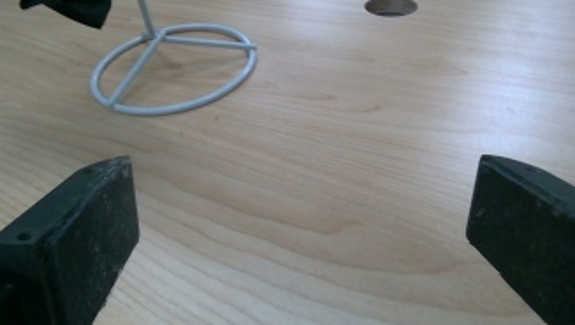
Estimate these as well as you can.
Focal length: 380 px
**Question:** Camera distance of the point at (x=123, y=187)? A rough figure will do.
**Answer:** Somewhere near 0.09 m.

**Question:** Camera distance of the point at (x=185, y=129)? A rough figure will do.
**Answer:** Somewhere near 0.26 m.

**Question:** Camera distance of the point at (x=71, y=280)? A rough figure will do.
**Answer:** Somewhere near 0.06 m.

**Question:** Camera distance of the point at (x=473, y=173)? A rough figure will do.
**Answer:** Somewhere near 0.21 m.

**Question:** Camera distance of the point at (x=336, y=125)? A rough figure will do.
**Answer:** Somewhere near 0.25 m.

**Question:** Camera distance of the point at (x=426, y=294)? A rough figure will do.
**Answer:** Somewhere near 0.17 m.

